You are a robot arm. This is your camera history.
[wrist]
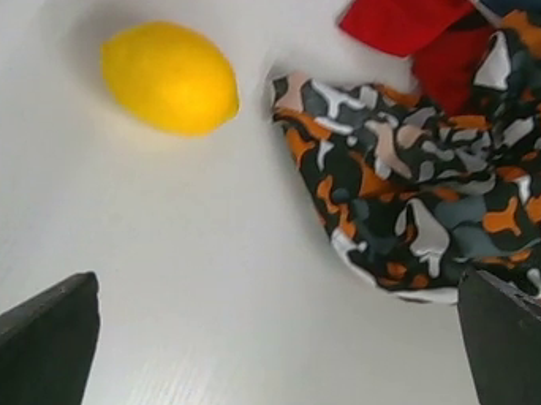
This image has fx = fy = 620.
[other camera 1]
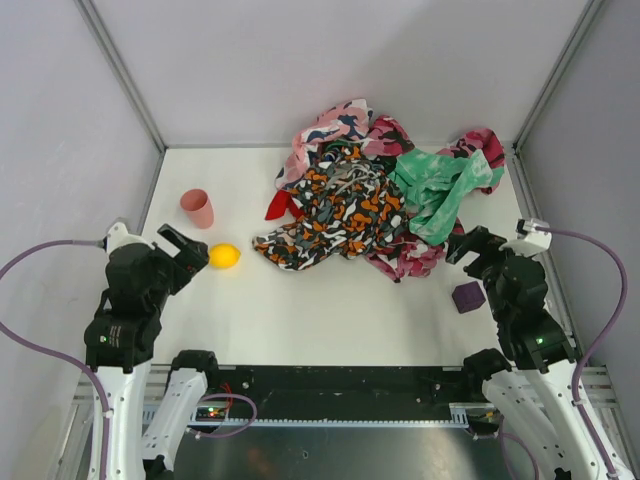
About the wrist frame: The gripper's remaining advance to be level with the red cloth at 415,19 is 342 millimeters.
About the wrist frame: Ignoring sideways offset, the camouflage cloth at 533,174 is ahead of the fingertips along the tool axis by 210 millimeters.
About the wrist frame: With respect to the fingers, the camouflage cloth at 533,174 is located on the right.
